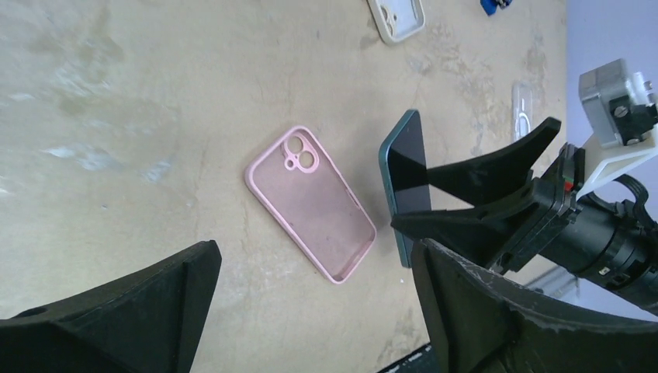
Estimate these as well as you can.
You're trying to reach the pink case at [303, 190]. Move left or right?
Left

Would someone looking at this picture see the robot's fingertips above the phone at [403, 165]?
No

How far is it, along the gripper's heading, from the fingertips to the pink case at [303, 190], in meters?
Approx. 0.130 meters

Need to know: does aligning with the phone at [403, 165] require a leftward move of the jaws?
No

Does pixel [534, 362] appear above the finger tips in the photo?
No

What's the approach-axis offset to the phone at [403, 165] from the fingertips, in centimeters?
Approx. 12.1 centimeters

